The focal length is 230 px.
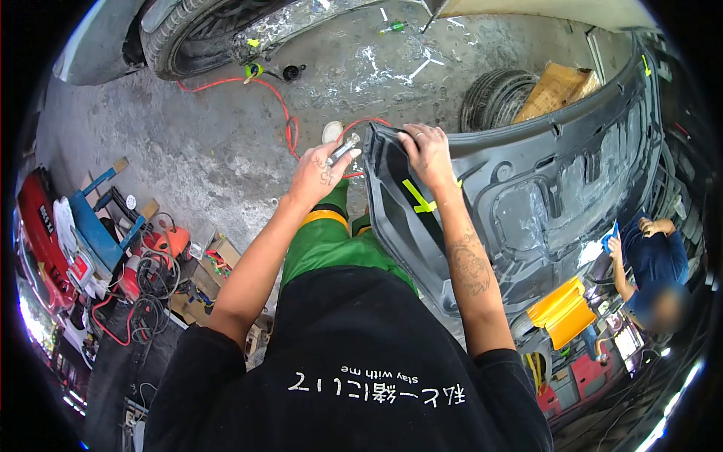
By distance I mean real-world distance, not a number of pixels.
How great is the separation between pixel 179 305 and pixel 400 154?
2.436 meters

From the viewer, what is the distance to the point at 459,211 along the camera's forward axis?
380mm

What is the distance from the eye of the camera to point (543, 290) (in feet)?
2.706

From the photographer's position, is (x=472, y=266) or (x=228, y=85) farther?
(x=228, y=85)

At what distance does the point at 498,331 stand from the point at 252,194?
4.766ft

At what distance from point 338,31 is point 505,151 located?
0.986 metres

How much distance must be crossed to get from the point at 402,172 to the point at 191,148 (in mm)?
1407

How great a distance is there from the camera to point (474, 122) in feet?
3.145

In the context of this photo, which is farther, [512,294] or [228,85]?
[228,85]

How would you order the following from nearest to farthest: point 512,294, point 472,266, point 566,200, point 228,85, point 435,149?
1. point 472,266
2. point 435,149
3. point 566,200
4. point 512,294
5. point 228,85

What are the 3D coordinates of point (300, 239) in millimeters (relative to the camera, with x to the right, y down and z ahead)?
(-167, 22, 547)

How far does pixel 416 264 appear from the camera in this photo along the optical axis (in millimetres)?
623

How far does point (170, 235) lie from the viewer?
1.304m

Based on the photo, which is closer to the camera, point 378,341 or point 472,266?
point 378,341

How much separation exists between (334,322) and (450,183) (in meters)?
0.306

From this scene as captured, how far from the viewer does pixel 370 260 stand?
525 mm

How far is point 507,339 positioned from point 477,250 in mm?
155

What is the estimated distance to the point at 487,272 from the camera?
33.3 cm

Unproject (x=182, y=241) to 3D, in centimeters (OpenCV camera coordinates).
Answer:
(-146.0, 8.0, 136.9)

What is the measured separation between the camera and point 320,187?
0.383m

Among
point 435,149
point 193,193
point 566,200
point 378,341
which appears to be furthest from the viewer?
point 193,193

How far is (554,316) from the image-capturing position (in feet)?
3.765

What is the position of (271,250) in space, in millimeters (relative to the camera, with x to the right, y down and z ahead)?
(-156, 32, 345)
